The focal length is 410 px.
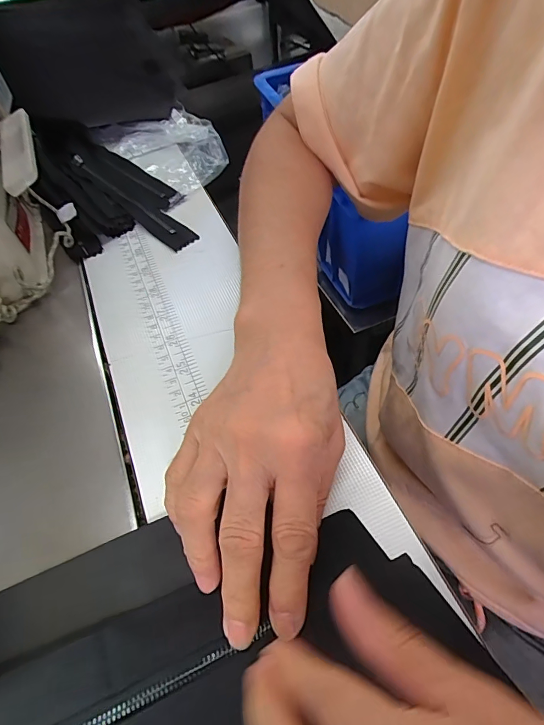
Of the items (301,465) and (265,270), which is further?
(265,270)

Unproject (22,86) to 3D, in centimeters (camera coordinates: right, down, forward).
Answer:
(-28.7, -31.8, 47.5)

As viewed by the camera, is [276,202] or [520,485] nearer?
[520,485]

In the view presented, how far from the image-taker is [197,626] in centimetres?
18.0

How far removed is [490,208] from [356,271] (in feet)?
1.251

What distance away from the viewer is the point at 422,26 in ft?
0.711

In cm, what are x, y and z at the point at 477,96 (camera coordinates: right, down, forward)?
(10.6, -13.7, 21.3)

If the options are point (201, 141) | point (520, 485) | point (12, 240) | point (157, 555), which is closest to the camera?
point (157, 555)

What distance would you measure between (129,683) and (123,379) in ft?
0.517

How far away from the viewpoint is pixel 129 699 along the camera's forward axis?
0.167 m

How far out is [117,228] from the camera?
0.348 m

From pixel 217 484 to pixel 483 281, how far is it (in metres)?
0.153

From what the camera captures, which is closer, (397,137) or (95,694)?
(95,694)

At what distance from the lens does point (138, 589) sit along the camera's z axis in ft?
0.630

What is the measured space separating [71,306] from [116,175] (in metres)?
0.153

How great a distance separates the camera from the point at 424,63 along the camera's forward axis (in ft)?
0.730

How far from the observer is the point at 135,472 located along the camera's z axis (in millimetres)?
230

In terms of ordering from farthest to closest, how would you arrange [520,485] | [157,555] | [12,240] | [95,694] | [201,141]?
[201,141]
[12,240]
[520,485]
[157,555]
[95,694]

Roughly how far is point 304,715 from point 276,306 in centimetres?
17.5

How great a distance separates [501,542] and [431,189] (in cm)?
22.7

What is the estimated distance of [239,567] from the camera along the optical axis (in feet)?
0.545

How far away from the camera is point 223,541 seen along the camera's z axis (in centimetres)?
16.5

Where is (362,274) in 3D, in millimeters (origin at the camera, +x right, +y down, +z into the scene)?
(125, -121, 570)
